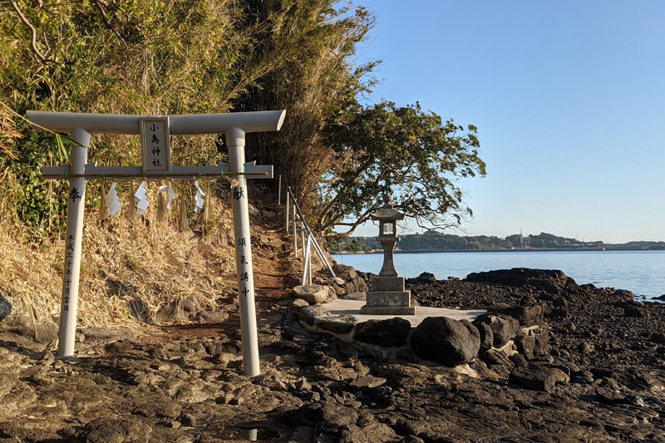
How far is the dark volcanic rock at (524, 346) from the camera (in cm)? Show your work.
Endpoints: (527, 334), (527, 358)
Actual size: about 32.7 cm
Apparent size = 358 - 334 = 24 px
Focal length: about 540 px
Depth = focal length * actual size / apparent size = 540 * 32.7 / 24 = 735.8 cm
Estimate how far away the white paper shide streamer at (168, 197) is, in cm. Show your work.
Endpoints: (160, 186), (167, 214)
Actual size: about 30.7 cm
Apparent size = sqrt((167 - 160)^2 + (214 - 186)^2) = 29 px
Depth = focal length * actual size / apparent size = 540 * 30.7 / 29 = 571.7 cm
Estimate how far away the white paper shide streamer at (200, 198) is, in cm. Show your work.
Endpoints: (197, 180), (197, 212)
Actual size: about 34.4 cm
Apparent size = 212 - 180 = 32 px
Depth = focal length * actual size / apparent size = 540 * 34.4 / 32 = 580.5 cm
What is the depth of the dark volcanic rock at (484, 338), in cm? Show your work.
Endpoints: (480, 321), (487, 350)
Actual size: about 37.1 cm
Apparent size = sqrt((487 - 480)^2 + (350 - 321)^2) = 30 px
Depth = focal length * actual size / apparent size = 540 * 37.1 / 30 = 667.8 cm
